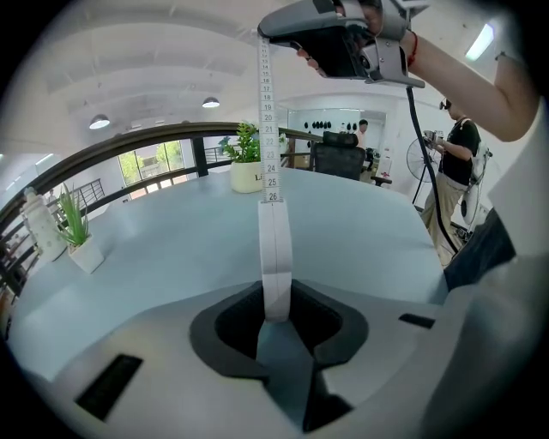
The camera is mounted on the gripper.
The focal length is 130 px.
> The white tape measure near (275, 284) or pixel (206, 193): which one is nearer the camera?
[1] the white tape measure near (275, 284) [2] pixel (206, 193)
1
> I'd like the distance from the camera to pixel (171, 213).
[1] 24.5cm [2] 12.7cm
1
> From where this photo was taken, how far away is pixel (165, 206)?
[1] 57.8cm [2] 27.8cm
2
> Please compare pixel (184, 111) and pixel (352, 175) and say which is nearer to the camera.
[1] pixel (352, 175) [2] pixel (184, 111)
1
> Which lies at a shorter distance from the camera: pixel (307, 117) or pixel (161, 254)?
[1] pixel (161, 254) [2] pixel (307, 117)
1
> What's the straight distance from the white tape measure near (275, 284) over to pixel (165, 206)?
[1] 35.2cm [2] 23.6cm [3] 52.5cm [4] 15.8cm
1
